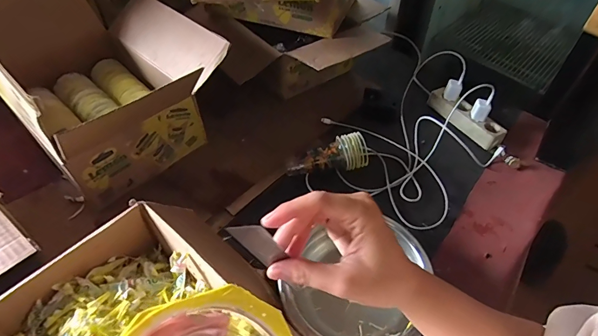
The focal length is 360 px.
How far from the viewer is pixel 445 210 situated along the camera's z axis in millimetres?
688

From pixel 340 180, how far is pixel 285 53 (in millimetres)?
306

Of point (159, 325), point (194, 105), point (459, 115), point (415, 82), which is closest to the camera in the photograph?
point (159, 325)

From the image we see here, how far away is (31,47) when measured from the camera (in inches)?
34.03

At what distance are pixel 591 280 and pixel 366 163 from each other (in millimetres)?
774

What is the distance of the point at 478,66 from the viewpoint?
1.115 m

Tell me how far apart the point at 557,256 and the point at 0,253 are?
122.3 cm

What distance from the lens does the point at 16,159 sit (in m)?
0.755

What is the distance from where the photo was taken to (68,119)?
0.768 metres

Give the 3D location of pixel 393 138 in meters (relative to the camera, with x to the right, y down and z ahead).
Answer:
(0.217, -0.067, 0.811)

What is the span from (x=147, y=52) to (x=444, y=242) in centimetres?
71.2

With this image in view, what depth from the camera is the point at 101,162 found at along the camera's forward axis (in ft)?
2.116

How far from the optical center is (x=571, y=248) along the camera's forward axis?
973 millimetres

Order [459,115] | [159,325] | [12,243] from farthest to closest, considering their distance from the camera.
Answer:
[459,115], [12,243], [159,325]

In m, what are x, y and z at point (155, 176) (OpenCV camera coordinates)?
(-0.276, 0.016, 0.741)

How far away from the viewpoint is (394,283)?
0.828 ft

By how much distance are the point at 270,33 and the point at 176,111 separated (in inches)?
12.86

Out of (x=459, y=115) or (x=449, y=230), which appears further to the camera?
(x=459, y=115)

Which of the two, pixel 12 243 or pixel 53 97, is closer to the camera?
pixel 12 243

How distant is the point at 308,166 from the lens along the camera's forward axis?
0.728m

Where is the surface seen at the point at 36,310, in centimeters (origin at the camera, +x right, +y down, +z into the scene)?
(-32.1, 17.6, 49.1)

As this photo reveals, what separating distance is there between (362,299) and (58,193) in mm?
671

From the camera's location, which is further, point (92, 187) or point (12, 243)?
point (92, 187)
